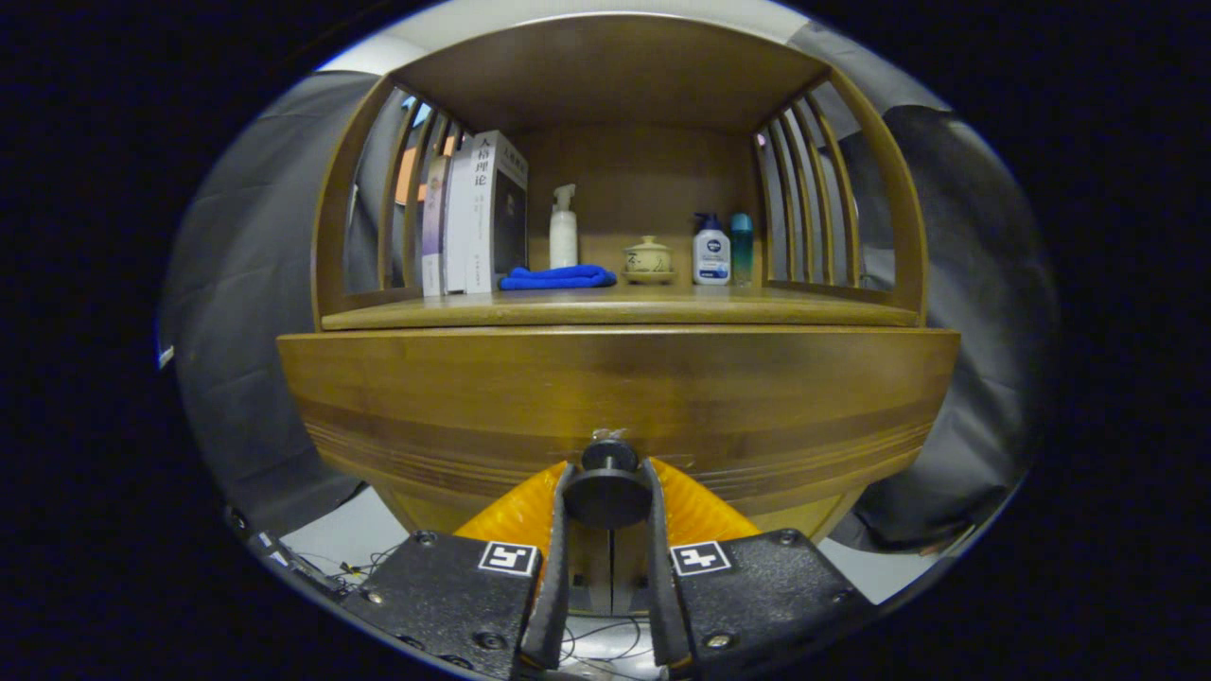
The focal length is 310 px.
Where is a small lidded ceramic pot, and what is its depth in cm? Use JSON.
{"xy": [648, 258], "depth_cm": 42.1}
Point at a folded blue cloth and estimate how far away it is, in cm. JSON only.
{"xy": [558, 277], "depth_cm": 36.2}
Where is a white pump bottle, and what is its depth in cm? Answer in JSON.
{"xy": [710, 251], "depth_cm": 44.6}
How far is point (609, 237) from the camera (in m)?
0.483
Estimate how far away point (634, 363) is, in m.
0.130
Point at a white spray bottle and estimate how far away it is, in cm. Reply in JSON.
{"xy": [564, 230], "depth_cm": 44.1}
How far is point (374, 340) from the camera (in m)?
0.131
